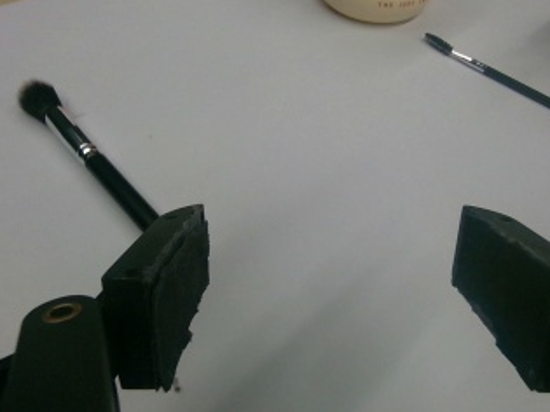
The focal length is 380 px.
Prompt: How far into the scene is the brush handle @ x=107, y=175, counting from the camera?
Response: It's about 21.7cm away.

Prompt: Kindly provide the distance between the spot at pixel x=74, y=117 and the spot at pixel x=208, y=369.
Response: About 18.0cm.

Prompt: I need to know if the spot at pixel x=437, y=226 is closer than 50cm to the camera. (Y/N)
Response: Y

